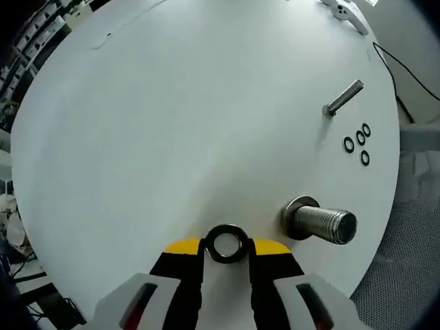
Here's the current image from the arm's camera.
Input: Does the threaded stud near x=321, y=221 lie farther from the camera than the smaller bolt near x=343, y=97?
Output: No
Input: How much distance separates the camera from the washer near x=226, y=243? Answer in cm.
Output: 12.3
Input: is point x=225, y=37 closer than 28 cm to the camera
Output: Yes
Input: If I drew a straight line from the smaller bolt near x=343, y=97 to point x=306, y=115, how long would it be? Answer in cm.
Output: 4.6
